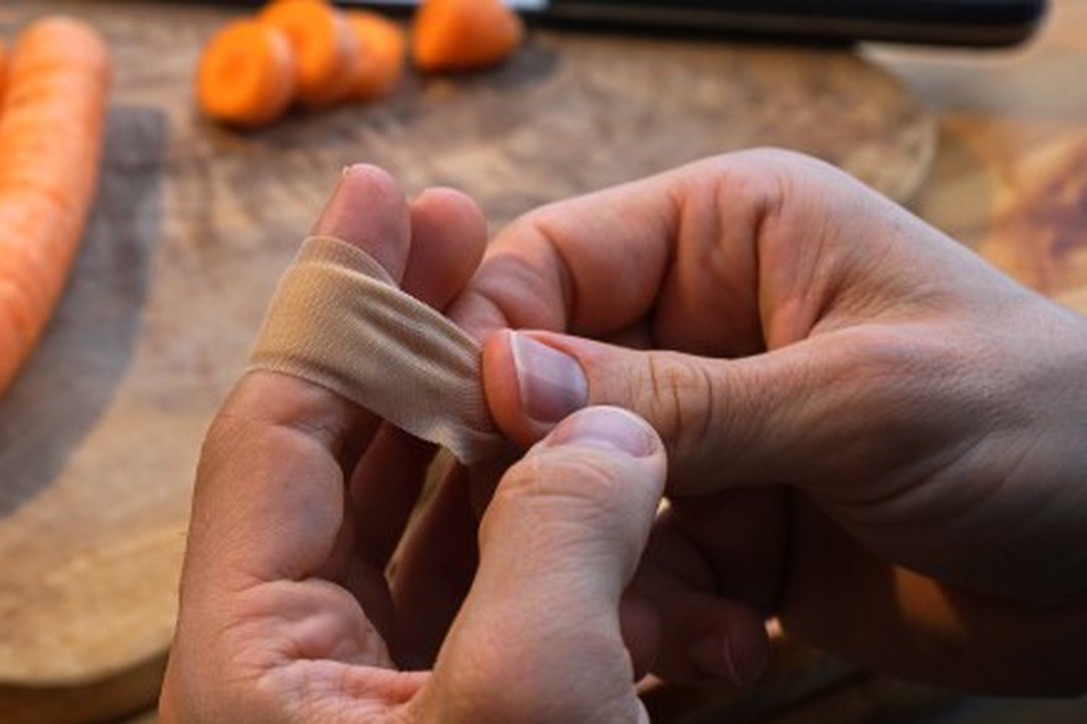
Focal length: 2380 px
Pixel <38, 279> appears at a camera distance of 61 cm.
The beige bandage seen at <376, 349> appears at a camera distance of 41 cm.
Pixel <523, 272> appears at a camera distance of 46 cm.
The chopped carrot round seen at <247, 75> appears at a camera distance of 68 cm.
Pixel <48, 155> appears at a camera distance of 65 cm.
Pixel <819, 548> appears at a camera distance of 50 cm.
